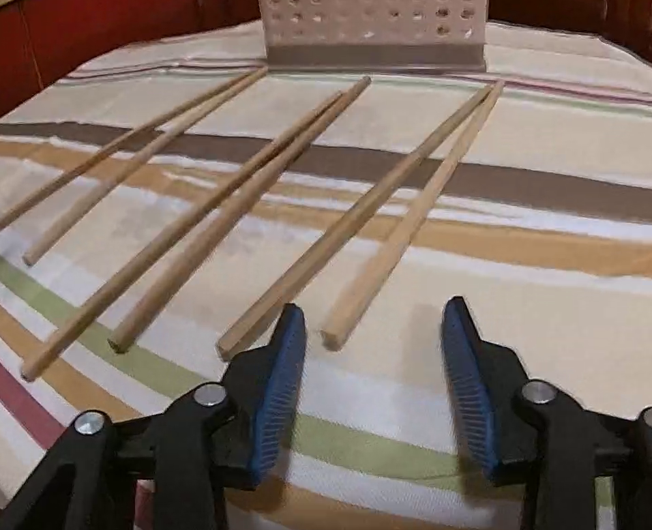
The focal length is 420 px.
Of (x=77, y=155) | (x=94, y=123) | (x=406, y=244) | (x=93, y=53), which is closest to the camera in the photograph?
(x=406, y=244)

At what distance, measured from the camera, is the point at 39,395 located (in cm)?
12.3

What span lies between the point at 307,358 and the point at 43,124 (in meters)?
0.378

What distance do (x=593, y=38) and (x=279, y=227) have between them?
20.27 inches

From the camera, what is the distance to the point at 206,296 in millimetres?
152

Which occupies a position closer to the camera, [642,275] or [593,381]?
[593,381]

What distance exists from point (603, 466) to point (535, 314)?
7.1 cm

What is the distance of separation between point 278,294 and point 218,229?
0.052m

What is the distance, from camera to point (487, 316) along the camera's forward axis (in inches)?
5.10

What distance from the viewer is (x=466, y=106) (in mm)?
237

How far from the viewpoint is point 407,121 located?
232 mm

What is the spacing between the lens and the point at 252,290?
152 mm

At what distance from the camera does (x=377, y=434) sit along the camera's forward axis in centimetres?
10.7

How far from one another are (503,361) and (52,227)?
227mm

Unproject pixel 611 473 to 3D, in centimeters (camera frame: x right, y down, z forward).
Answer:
(5.6, 4.6, 6.3)

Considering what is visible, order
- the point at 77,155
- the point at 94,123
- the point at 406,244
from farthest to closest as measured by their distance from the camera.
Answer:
the point at 94,123, the point at 77,155, the point at 406,244

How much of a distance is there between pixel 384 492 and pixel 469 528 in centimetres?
2.4

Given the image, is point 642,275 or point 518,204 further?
point 518,204

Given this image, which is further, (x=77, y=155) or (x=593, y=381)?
(x=77, y=155)

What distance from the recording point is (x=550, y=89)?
0.252m

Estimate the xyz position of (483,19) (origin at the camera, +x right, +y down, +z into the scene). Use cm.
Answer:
(11.6, -18.3, 25.9)

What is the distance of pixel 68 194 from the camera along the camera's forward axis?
223mm

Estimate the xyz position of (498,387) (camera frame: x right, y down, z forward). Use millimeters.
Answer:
(37, 27, 83)
